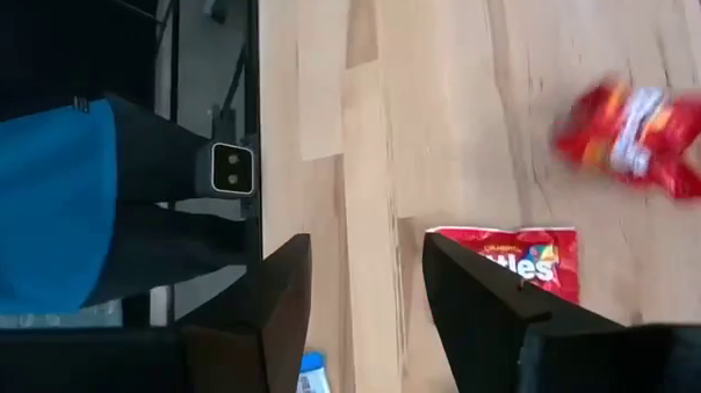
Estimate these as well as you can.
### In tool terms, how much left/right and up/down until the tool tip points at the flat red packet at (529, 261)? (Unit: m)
right by 0.100 m, down by 0.062 m

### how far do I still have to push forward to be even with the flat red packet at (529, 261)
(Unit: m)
approx. 0.091 m

